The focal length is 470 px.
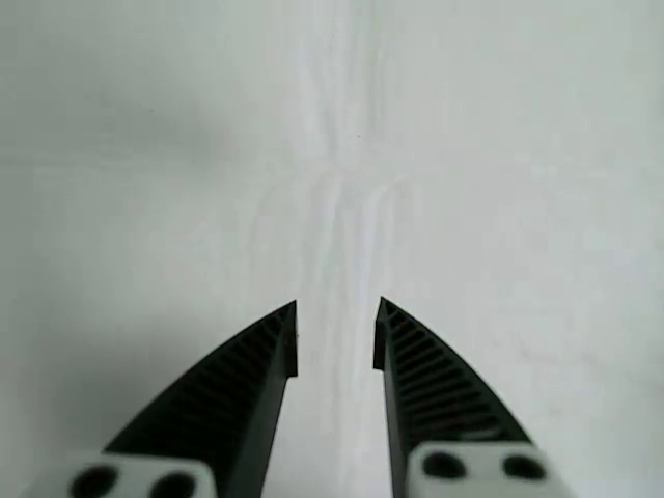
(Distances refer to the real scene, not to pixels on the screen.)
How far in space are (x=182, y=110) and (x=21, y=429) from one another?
0.639ft

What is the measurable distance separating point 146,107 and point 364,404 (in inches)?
6.97

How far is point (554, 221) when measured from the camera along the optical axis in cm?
21.1

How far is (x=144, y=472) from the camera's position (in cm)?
7.2

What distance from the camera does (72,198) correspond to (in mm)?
226

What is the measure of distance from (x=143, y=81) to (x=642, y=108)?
21.7 centimetres

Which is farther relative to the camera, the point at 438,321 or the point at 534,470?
the point at 438,321

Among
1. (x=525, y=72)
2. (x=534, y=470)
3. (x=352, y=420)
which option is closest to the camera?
(x=534, y=470)

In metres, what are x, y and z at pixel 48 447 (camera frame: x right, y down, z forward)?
(-0.155, 0.108, 0.256)

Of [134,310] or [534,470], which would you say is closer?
[534,470]

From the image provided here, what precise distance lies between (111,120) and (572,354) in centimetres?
24.2

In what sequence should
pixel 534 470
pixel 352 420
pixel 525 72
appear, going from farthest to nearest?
pixel 352 420 > pixel 525 72 > pixel 534 470

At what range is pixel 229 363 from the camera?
0.104 m

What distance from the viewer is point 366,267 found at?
8.72 inches

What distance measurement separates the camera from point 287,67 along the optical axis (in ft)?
0.672

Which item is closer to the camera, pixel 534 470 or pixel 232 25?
pixel 534 470

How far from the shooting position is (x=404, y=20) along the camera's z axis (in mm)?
197

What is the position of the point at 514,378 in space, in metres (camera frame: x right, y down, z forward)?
(0.089, 0.063, 0.230)

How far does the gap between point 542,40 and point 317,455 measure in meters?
0.223

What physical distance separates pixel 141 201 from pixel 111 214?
0.017 meters

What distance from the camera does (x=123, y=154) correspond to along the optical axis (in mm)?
220

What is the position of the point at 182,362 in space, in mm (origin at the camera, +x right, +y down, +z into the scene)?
(-76, 58, 240)

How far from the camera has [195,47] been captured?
20.7 cm
